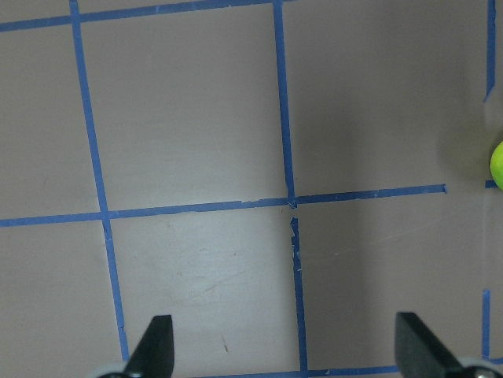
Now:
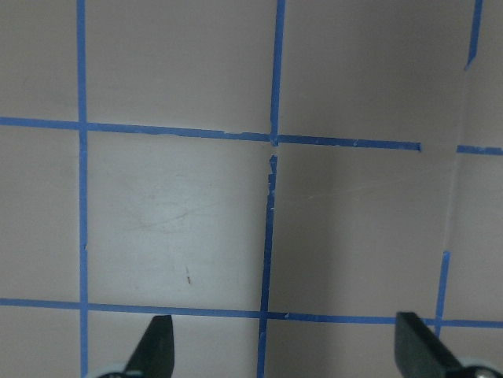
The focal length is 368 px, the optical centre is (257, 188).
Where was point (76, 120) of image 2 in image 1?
[98, 210]
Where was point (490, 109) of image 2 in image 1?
out of view
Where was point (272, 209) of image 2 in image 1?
[299, 270]
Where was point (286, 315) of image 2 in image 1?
[327, 371]
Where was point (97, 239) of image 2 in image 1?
[132, 320]
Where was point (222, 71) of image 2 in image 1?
[231, 143]
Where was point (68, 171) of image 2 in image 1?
[97, 259]
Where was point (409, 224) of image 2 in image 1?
[442, 267]
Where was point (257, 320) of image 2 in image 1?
out of view
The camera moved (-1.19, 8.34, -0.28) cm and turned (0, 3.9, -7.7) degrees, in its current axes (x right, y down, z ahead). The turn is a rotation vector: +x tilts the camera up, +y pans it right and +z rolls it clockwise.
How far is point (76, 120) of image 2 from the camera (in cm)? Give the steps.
In image 1: (98, 210)
Lens distortion: small
Corrected for the turn = (98, 210) rotated by (0, -3.9, 7.7) degrees = (66, 187)
Shift in y = 187 − 120 = 67 px
Pixels from centre = 187 − 188 = -1 px
Depth = (focal length × move down − pixels from centre × move ahead) / shift = (368 × 8.34 − (-1) × (-0.28)) / 67 = (3069.12 − 0.28) / 67 = 3068.84 / 67 = 45.8 cm
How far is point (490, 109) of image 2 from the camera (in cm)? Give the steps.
In image 1: out of view, so can't triangulate
Estimated depth ≈ 46.4 cm
